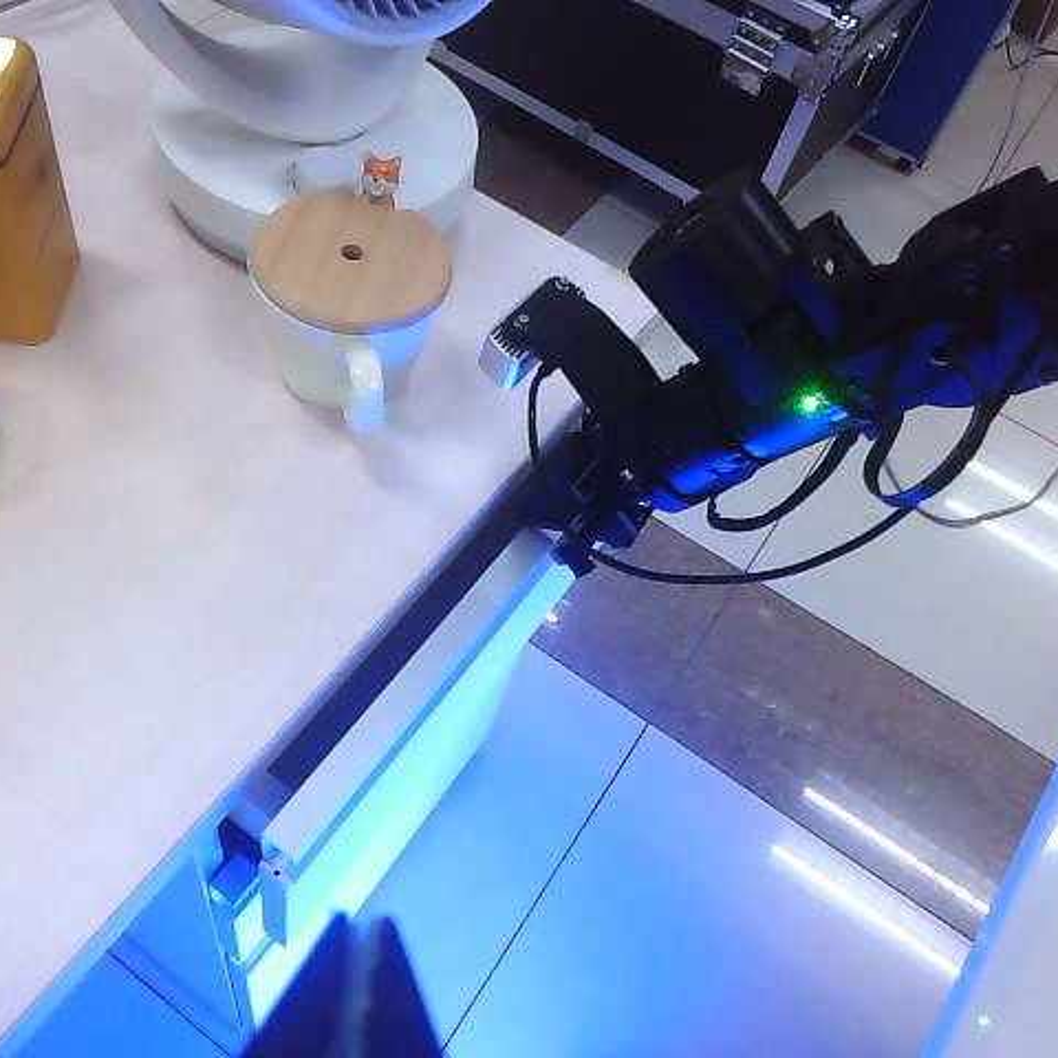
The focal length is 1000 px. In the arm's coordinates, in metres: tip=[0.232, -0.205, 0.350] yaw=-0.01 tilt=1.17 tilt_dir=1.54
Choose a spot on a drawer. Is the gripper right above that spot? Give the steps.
Drawer: at (400, 737)
Going straight down, the gripper lands: below the image
Error right in the image ≈ 0.003 m
Error up in the image ≈ 0.180 m
Image right, in the arm's axes = (cos(yaw), sin(yaw)) = (cos(-0.01), sin(-0.01)) = (1.000, -0.010)
Image up, in the arm's axes = (-sin(yaw), cos(yaw)) = (0.010, 1.000)
Move = error right × image right + error up × image up = 0.003 × (1.000, -0.010) + 0.180 × (0.010, 1.000) = (0.005, 0.180) m
Target = tip + move = (0.232, -0.205) + (0.005, 0.180) = (0.237, -0.025) m
Length of the move = √(0.005² + 0.180²) = 0.180 m
Lined up (within 0.02 m)? 0.180 ≥ 0.02, so no
